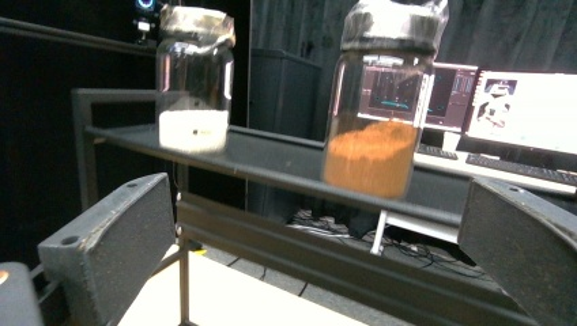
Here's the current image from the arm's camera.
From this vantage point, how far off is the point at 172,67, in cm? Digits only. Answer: 19.8
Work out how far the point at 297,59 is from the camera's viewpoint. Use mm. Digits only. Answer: 1584
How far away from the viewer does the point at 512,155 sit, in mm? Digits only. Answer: 1669
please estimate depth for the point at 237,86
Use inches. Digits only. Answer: 50.6
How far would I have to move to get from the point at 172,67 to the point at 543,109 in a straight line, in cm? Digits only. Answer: 188.9
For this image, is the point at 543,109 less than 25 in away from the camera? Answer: Nope.
